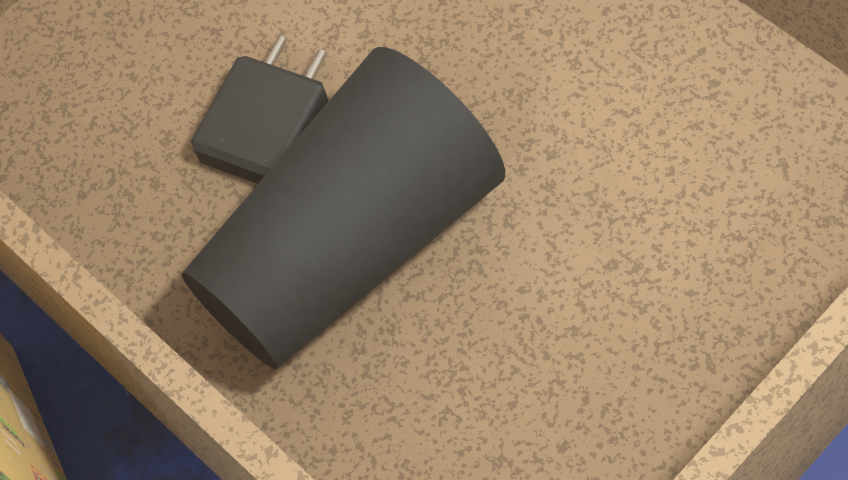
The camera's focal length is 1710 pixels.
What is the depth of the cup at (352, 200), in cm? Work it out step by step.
Real size ≈ 12.3 cm
Edges: (225, 328), (456, 97)
Size in pixels = √((456 − 225)² + (328 − 97)²) = 327 px
Distance from the camera = focal length × real size ÷ size in pixels = 1710 × 12.3 ÷ 327 = 64.3 cm
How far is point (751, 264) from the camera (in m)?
0.661
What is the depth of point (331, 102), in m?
0.647
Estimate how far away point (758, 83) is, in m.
0.694
